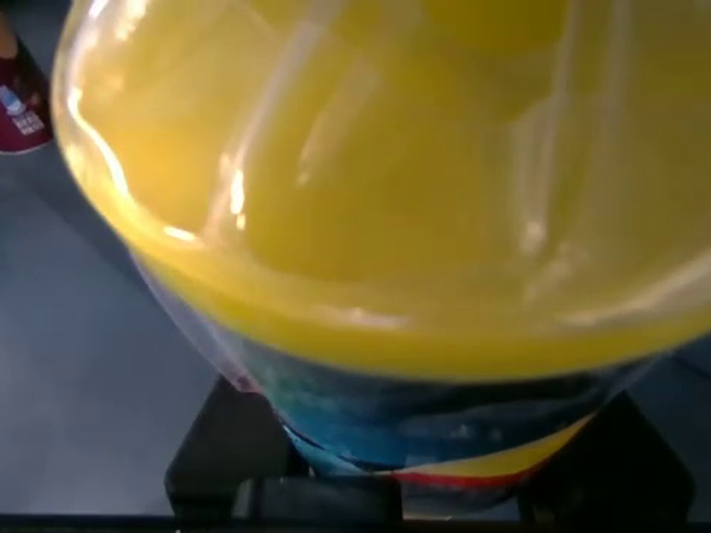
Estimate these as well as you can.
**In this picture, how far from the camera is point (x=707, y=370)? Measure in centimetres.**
24

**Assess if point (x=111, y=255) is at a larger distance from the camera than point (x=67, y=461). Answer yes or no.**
Yes.

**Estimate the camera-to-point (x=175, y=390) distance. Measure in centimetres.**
26

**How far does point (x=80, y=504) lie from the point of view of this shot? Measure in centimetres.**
23

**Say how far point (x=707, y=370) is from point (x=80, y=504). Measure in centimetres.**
31

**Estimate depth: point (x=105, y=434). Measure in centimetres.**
25

